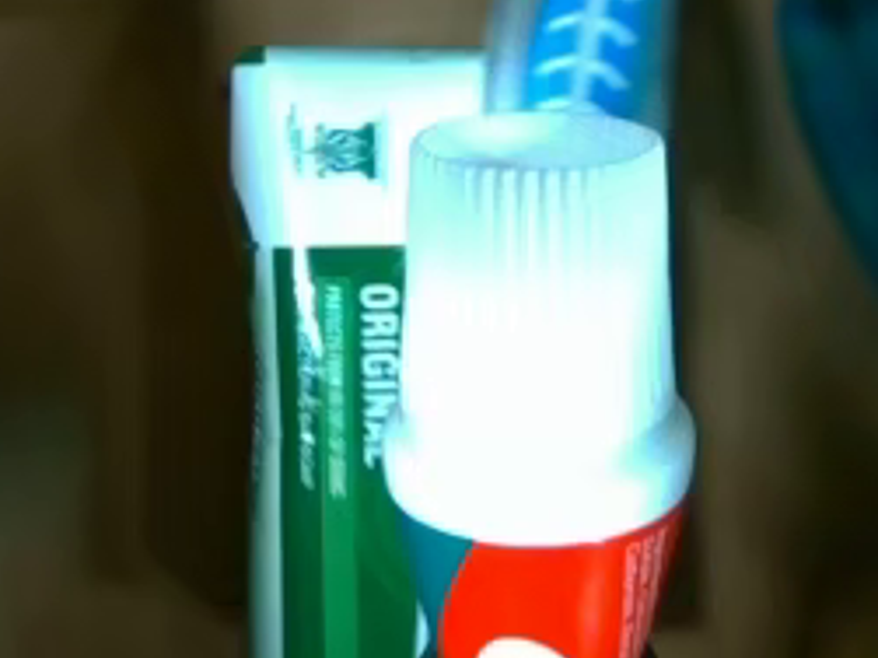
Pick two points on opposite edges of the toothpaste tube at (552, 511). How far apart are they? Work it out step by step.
Actual size ≈ 1.8 cm
Edges: (396, 497), (678, 523)
Apparent size = sqrt((678 - 396)^2 + (523 - 497)^2) = 283 px
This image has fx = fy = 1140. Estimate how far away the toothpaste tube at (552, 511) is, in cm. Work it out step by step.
Depth = focal length * actual size / apparent size = 1140 * 1.8 / 283 = 7.3 cm
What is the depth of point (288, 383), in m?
0.143
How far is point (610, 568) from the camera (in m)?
0.070
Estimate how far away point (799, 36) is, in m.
0.169
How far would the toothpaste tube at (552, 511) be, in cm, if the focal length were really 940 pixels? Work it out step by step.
Depth = focal length * actual size / apparent size = 940 * 1.8 / 283 = 6.0 cm
